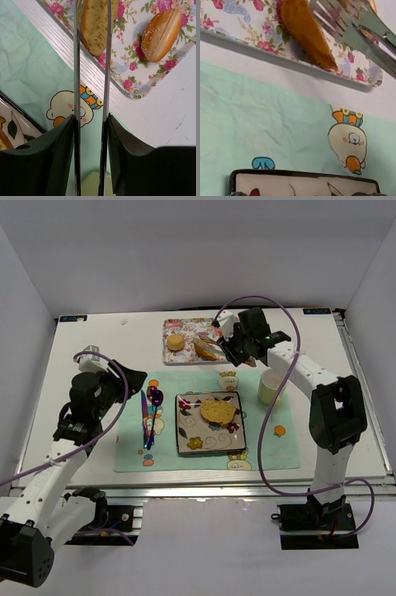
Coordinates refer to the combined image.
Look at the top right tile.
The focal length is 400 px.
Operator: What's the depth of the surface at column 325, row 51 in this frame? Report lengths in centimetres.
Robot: 47.7 centimetres
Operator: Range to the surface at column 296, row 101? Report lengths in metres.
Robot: 0.464 metres
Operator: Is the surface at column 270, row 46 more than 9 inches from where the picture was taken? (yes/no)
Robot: yes
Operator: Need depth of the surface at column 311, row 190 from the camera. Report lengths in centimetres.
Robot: 41.2 centimetres
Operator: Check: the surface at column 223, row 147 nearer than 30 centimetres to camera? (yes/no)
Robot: no
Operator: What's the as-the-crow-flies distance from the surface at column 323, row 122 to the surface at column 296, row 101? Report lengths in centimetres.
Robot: 4.5 centimetres
